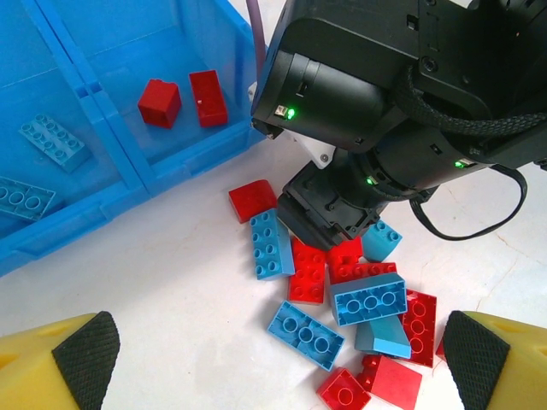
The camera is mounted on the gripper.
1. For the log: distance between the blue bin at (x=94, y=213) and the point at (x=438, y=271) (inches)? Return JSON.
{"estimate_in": 13.5}
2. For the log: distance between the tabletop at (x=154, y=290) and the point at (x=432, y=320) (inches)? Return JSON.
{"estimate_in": 10.3}
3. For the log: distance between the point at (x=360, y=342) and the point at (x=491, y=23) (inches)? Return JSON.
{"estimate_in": 10.2}
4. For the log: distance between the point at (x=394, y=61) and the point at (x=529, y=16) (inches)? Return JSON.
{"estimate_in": 1.9}
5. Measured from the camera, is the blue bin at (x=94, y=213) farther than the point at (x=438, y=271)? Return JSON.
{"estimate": false}
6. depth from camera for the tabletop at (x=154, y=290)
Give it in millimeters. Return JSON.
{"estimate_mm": 316}
